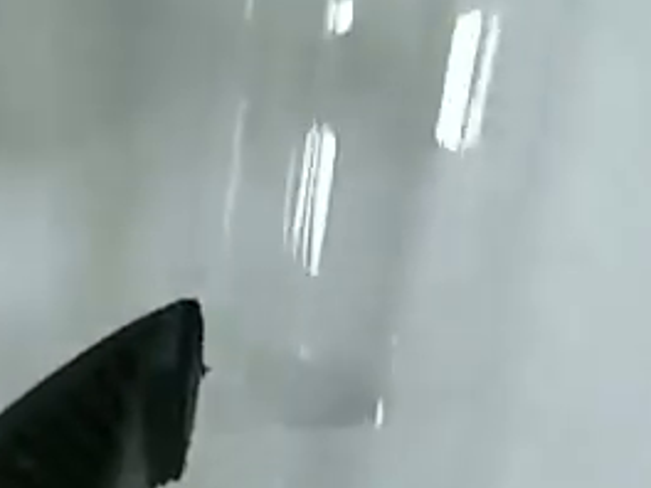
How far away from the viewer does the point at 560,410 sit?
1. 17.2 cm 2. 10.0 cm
1
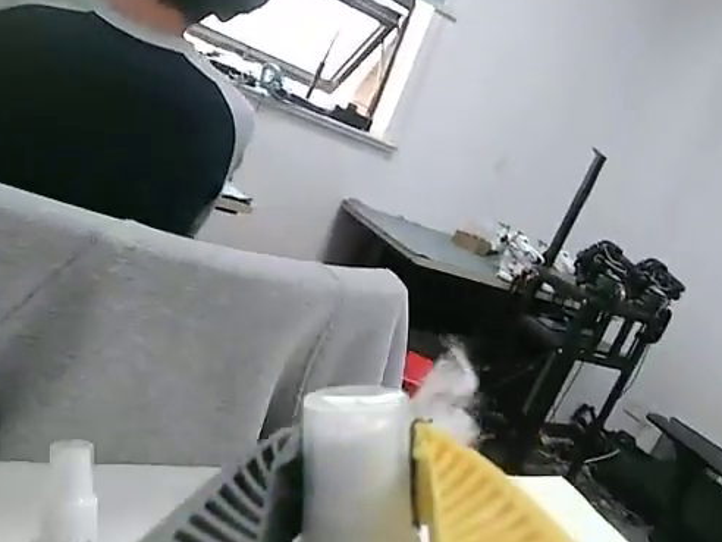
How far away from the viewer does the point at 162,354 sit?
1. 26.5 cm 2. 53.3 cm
2
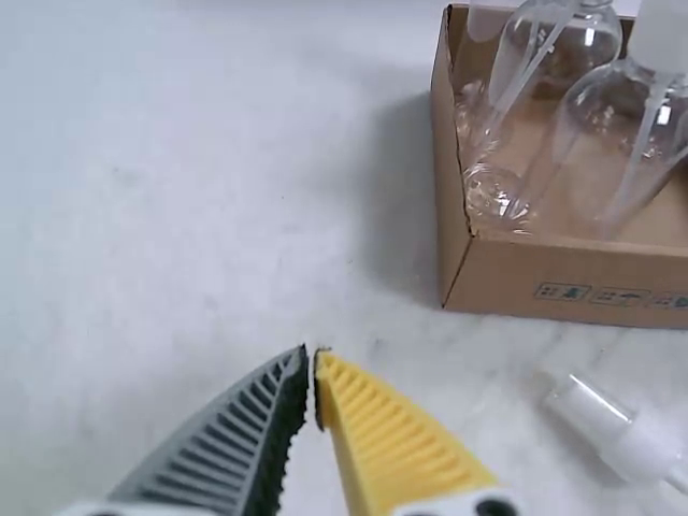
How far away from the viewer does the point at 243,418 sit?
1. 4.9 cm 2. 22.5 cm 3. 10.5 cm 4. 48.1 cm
3
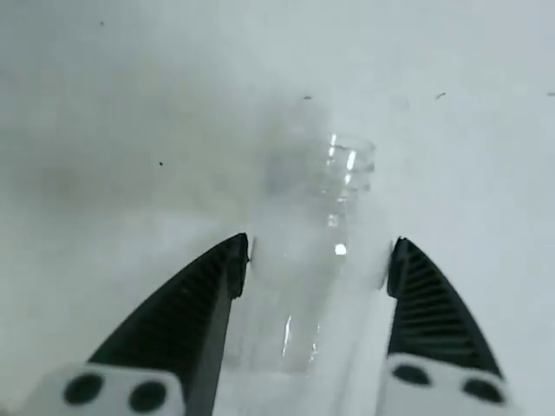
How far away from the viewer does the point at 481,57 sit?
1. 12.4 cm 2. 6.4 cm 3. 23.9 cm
1
